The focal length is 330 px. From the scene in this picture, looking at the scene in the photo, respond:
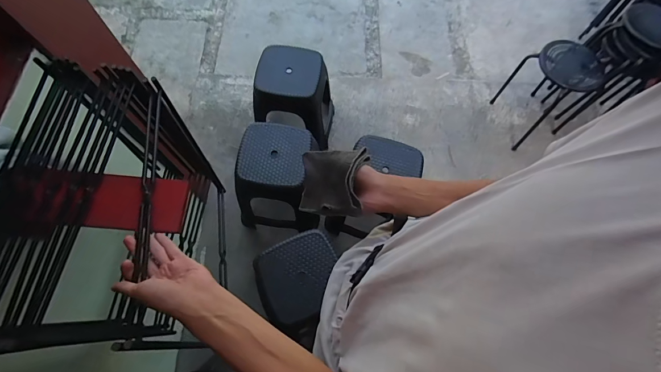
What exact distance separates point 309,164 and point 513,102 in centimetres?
180.8

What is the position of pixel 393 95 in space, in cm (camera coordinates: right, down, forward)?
(37.2, -53.7, 194.0)

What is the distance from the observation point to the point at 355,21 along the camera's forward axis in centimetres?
241.3

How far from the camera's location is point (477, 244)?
0.856 ft

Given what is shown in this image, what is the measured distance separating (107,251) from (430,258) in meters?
1.019

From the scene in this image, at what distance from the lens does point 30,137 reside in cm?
58.0

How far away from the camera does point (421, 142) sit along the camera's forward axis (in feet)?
6.028

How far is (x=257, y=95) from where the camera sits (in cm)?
138.1

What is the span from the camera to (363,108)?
6.131 feet

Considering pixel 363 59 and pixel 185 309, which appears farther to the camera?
pixel 363 59

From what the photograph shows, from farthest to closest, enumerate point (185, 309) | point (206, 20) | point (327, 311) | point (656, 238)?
point (206, 20), point (327, 311), point (185, 309), point (656, 238)

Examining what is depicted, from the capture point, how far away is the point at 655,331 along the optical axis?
0.148m

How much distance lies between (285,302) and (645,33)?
1.984m

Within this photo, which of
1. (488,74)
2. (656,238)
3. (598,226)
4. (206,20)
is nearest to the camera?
(656,238)

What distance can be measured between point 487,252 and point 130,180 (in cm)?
54.7

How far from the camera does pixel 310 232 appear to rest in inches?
44.97

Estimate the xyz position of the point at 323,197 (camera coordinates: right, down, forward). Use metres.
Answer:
(-0.011, 0.020, 0.569)

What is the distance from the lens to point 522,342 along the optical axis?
19.0 centimetres

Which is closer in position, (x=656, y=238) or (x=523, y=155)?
(x=656, y=238)

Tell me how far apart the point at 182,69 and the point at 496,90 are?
200.8 centimetres

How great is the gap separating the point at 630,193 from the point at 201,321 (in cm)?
43.7

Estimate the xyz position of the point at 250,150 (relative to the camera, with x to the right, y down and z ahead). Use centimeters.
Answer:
(-30.6, -13.6, 126.2)

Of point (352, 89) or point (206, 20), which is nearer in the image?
point (352, 89)
